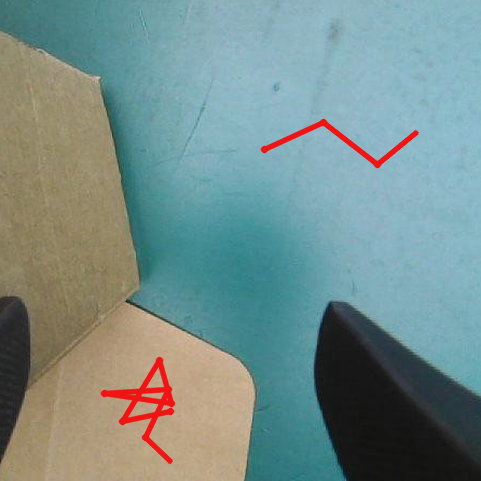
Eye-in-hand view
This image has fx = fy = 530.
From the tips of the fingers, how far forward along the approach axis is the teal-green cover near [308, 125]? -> 15.1 cm
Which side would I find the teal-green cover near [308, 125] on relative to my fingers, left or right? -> right
